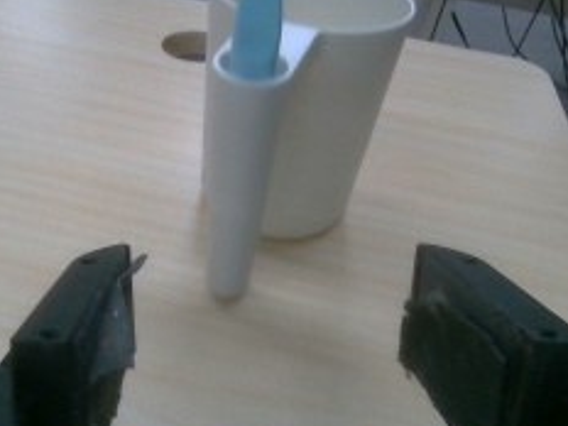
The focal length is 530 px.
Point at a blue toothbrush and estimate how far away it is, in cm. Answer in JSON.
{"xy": [258, 15], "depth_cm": 13.9}
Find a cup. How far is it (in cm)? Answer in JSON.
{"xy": [331, 101], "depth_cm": 18.6}
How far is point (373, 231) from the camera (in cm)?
24.8
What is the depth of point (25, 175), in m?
0.259
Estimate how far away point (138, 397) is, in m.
0.181
